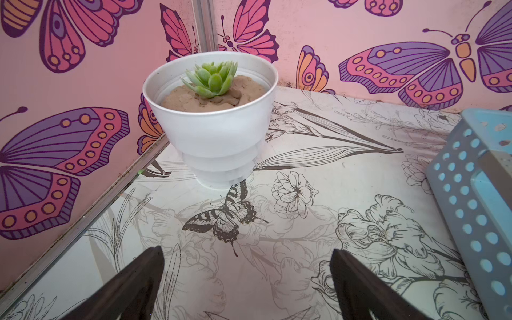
vertical offset, wrist-cam image, gripper line to the plant pot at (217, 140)
3.0 cm up
Lateral shift needed to align the end effector with the plant pot?
2.6 cm to the left
